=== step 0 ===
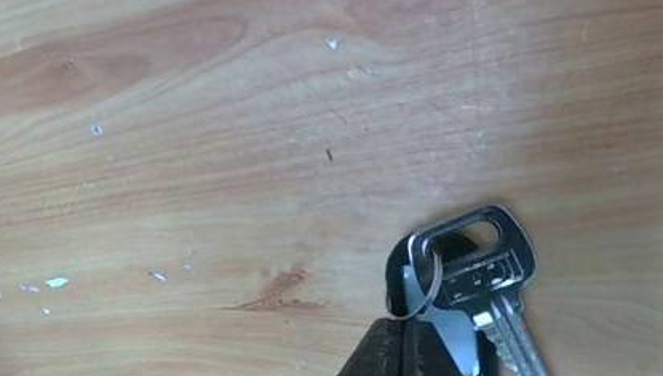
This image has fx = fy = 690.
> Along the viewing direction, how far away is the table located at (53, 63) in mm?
174 millimeters
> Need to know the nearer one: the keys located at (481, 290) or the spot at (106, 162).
the keys located at (481, 290)
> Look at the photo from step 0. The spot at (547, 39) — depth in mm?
122 millimeters
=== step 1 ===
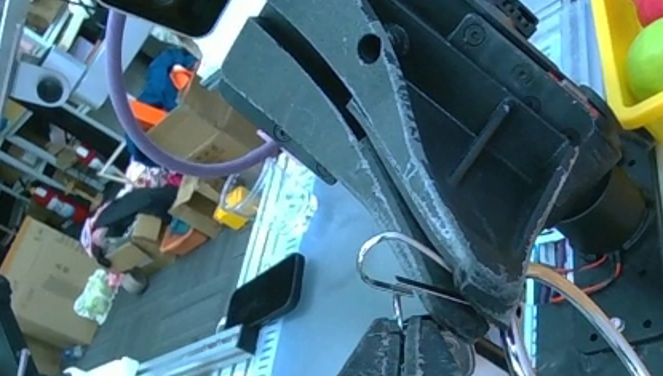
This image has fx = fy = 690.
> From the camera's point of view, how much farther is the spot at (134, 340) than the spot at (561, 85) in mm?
3079 millimeters
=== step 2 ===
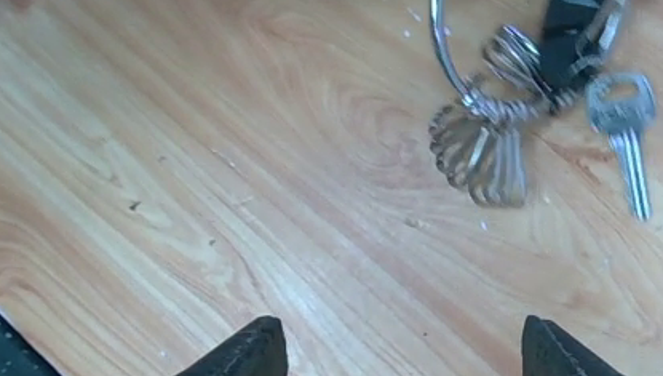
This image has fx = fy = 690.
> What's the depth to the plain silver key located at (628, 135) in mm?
241 millimeters
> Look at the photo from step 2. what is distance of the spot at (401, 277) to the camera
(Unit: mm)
260 millimeters
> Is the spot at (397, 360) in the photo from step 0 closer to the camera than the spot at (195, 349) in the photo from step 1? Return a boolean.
true
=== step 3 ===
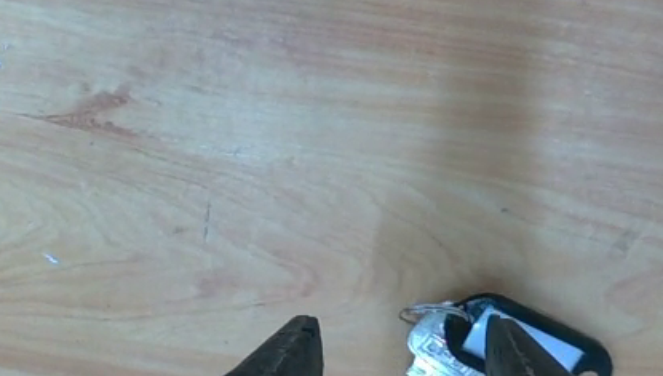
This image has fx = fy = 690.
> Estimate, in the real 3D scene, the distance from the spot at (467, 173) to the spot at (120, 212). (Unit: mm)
92 millimeters
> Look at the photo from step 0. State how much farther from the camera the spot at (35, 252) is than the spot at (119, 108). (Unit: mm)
32 millimeters
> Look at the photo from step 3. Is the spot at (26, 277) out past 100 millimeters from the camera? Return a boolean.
true
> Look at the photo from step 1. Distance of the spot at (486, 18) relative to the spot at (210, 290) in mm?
2806 millimeters
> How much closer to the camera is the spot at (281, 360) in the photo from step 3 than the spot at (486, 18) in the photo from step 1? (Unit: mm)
92 millimeters
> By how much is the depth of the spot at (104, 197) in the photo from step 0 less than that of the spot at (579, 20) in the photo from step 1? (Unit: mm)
492 millimeters
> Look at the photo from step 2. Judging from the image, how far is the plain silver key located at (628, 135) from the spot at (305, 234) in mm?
128 millimeters
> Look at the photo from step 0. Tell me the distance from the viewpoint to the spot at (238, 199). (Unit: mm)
165 millimeters
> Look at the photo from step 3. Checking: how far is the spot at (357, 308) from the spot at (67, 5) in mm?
103 millimeters
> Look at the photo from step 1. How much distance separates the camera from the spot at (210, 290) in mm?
2915 millimeters
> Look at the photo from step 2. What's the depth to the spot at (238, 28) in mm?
299 millimeters
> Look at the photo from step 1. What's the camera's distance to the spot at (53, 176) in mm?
4598 millimeters
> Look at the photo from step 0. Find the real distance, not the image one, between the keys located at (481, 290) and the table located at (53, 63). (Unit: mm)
115 millimeters
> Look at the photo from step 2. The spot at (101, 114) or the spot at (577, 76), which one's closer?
the spot at (577, 76)
